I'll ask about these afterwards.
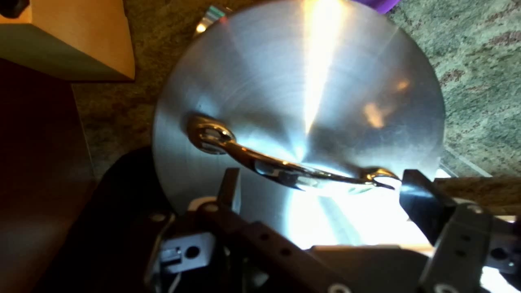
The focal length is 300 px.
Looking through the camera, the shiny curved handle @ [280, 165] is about 164 mm away.
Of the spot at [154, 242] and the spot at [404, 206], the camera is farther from the spot at [404, 206].
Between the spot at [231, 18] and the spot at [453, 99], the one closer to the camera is the spot at [231, 18].
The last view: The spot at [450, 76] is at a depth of 504 mm.
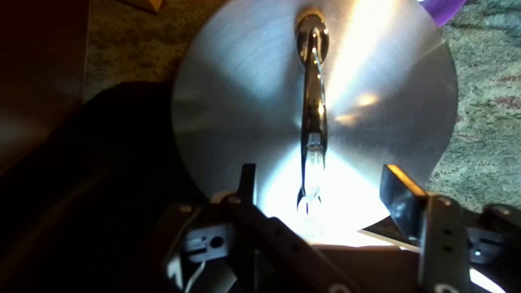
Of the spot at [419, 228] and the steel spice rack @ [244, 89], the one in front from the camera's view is the spot at [419, 228].
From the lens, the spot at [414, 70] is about 177 mm away.
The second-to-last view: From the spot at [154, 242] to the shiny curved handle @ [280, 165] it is 85 mm.
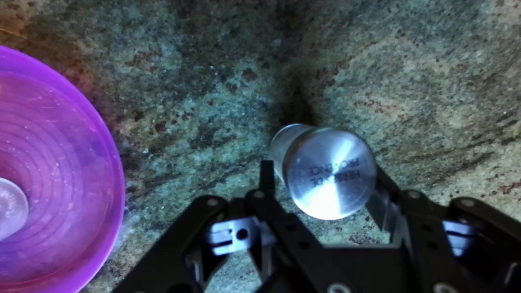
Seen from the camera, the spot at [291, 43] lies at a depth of 220 mm.
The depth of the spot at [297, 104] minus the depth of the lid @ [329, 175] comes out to 87 mm.
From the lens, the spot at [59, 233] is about 215 mm away.
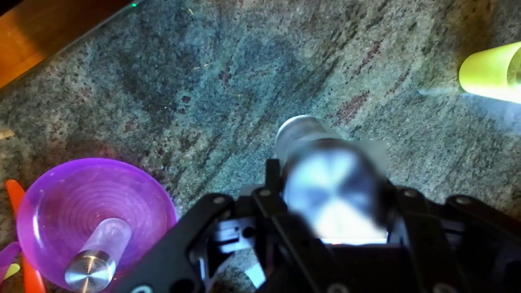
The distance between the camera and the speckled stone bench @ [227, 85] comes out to 380 mm.
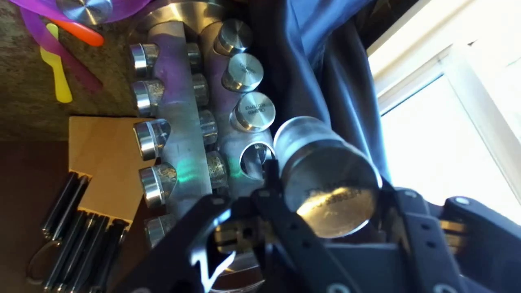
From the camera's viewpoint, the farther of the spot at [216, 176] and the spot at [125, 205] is the spot at [125, 205].
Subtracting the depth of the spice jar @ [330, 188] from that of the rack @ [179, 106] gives 206 mm.
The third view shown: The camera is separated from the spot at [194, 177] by 224 mm.
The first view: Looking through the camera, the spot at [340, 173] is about 188 mm away.
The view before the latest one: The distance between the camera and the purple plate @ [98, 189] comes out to 377 mm.
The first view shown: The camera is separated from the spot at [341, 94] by 171 mm.
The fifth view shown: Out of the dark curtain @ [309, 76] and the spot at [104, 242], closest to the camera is the dark curtain @ [309, 76].
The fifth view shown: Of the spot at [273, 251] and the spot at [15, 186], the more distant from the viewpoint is the spot at [15, 186].
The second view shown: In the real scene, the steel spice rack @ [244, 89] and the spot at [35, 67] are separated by 395 mm, point to point.
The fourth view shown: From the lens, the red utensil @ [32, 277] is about 386 mm away.
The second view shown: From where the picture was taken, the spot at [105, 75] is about 530 mm away.
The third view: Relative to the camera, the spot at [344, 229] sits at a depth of 239 mm.
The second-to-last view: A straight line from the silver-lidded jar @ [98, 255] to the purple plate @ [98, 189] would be 97 mm long.
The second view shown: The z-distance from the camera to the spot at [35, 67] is 420 mm.
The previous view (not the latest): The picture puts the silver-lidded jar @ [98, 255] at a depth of 310 mm.
